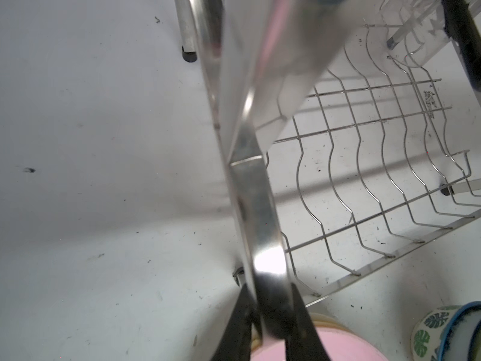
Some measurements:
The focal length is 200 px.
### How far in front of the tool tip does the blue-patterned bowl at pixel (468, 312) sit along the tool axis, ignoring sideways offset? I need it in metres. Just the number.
0.055

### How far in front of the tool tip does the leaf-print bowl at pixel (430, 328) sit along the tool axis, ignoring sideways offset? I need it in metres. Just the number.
0.054

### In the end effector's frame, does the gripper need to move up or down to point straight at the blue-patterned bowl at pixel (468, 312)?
down

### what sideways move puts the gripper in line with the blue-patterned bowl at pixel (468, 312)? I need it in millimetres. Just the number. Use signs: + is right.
193

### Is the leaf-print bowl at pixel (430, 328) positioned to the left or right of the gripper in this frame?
right

